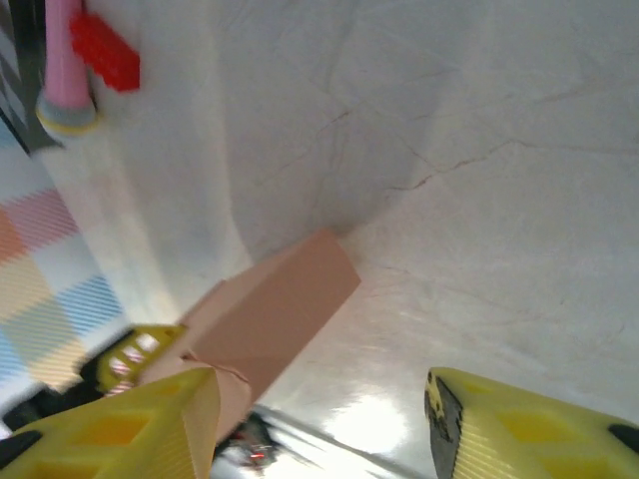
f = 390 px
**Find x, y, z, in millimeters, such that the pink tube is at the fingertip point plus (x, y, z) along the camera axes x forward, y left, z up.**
(261, 229, 184)

